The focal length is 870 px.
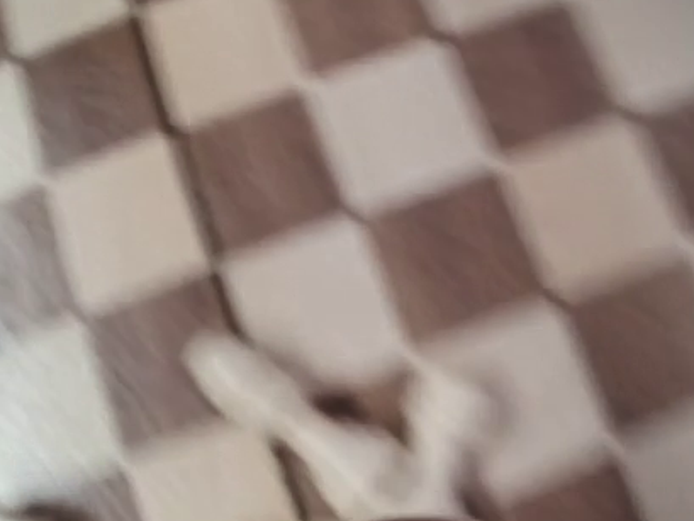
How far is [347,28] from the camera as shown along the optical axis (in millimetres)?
180

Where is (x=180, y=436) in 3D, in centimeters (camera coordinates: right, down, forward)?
(-3.2, 3.4, 16.3)

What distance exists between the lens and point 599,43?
17.6 cm

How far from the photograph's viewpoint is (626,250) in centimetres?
16.6

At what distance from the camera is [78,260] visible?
0.17m

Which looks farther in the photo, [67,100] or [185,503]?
[67,100]

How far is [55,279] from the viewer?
171 millimetres

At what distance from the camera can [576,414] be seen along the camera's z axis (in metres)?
0.16

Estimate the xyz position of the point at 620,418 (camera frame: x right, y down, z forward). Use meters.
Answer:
(0.052, 0.030, 0.159)

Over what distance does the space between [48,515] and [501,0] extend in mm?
140

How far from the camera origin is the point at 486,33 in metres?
0.18

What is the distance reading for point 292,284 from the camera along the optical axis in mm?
168

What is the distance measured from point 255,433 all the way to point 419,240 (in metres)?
0.05

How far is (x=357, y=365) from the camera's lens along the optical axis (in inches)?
6.44

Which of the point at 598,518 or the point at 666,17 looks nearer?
the point at 598,518

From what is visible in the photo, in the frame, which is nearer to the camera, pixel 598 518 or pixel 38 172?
pixel 598 518

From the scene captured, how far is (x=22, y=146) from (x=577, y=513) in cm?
13.5

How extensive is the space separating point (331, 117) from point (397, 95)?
0.047 feet

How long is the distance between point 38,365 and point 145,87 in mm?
61

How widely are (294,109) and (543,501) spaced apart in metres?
0.09

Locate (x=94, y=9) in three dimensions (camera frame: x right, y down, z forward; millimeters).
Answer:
(-56, -55, 184)
